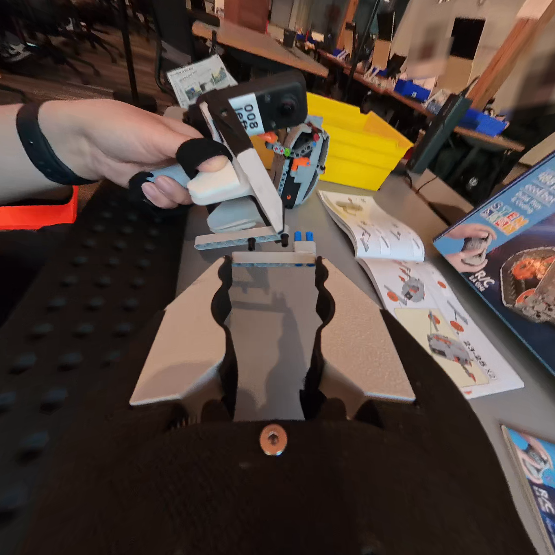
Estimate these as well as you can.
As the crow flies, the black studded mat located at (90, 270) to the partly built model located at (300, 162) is 263 millimeters.
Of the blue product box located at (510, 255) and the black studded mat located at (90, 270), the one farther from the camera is the blue product box.
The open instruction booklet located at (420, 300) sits 291 millimeters from the camera.
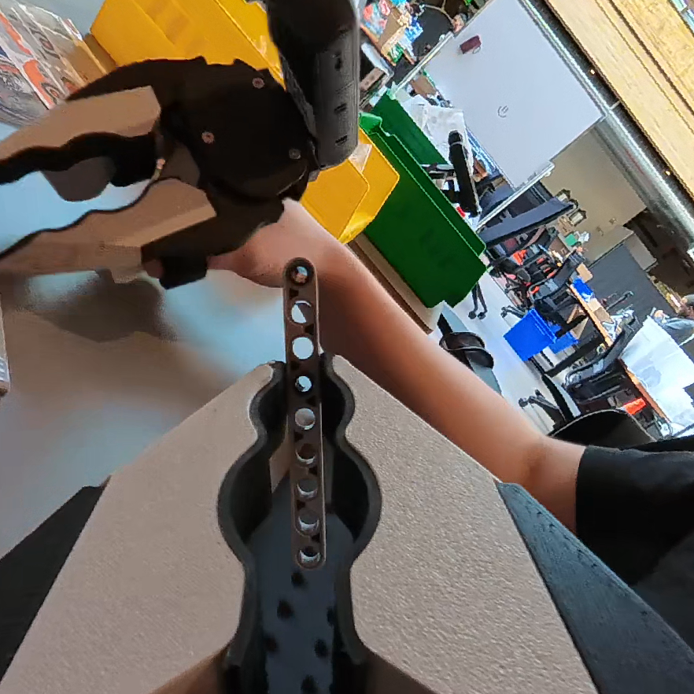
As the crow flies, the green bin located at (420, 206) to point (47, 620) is 906 millimeters.
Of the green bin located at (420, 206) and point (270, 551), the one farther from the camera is the green bin located at (420, 206).
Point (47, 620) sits 69 millimeters from the camera.
